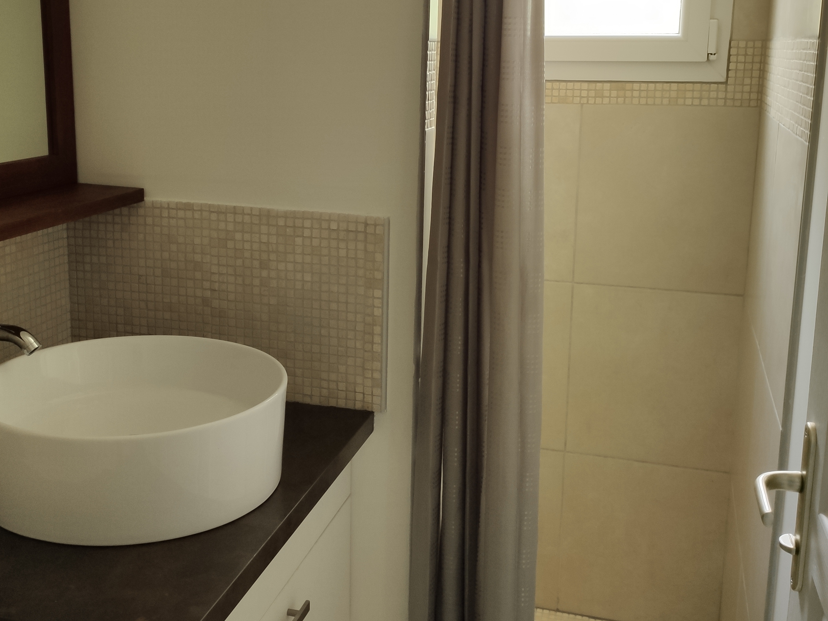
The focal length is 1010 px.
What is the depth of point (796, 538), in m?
1.160
